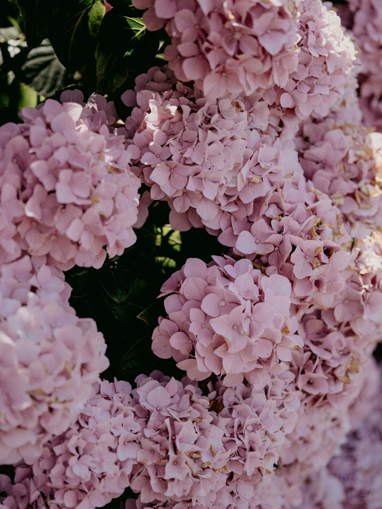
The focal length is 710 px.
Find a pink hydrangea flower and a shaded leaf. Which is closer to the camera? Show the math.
Pink hydrangea flower: pixel (227, 322), depth ≈ 64.6 cm
Shaded leaf: pixel (123, 49), depth ≈ 71.9 cm
Depths: 64.6 < 71.9
Closer: pink hydrangea flower
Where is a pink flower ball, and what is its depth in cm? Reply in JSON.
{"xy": [206, 150], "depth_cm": 67.8}
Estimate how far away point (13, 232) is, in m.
0.611
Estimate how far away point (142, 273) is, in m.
0.789
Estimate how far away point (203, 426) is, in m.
0.687
